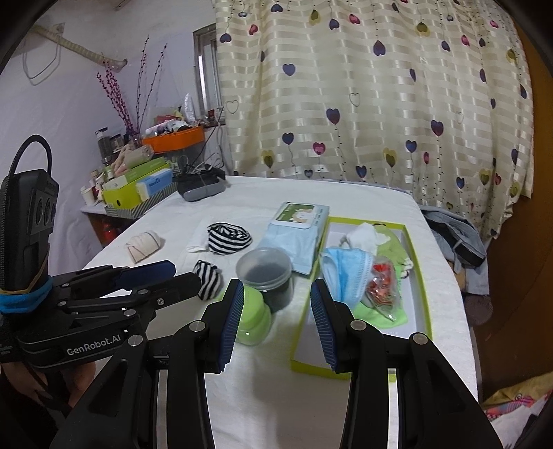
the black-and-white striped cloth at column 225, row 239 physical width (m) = 0.08
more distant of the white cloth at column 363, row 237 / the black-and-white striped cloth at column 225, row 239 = black-and-white striped cloth
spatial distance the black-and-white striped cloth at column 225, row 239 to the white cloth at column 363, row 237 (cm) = 23
